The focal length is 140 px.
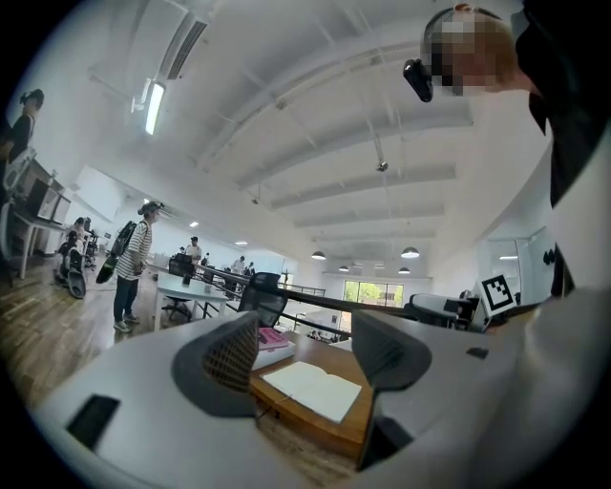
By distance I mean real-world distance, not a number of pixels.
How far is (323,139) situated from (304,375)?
3178 millimetres

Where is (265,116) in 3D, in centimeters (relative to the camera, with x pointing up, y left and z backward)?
(215.7, 67.8, -193.2)

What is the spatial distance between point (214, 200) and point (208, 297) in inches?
123.26

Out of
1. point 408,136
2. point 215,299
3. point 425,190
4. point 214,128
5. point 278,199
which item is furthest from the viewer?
point 278,199

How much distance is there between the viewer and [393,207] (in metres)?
3.874

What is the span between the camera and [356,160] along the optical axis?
9.120ft

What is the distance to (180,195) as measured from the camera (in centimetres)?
277.4

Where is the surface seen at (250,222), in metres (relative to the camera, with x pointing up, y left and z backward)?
(0.667, 1.794, -4.483)

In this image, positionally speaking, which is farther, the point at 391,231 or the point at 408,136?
the point at 391,231

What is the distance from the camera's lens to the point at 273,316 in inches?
40.73

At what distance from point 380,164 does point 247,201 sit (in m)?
3.902

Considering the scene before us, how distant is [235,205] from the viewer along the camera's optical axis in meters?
4.026

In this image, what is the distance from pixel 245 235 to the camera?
4.342 m

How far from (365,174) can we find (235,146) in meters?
3.026

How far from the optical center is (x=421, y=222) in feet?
12.995

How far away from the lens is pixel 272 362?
48.8 centimetres

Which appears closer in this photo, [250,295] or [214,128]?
[250,295]
